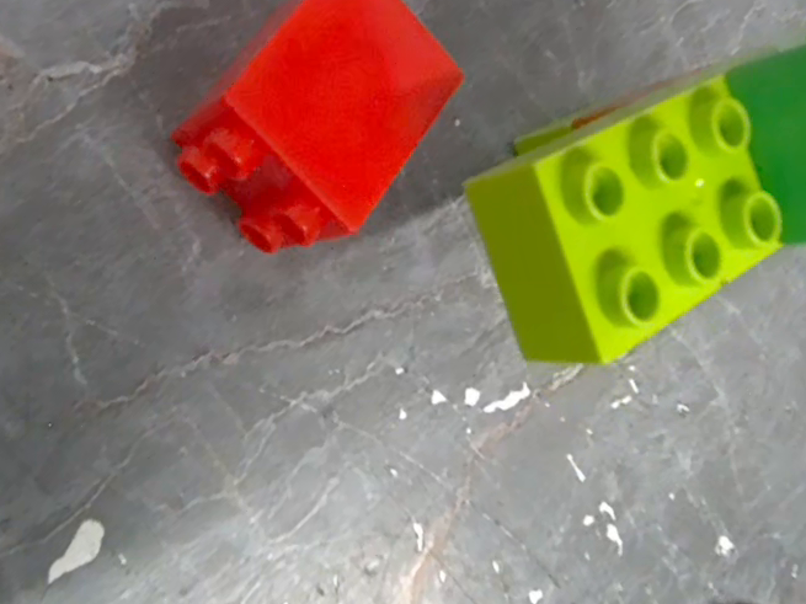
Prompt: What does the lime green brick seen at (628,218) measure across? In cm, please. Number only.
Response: 3.2

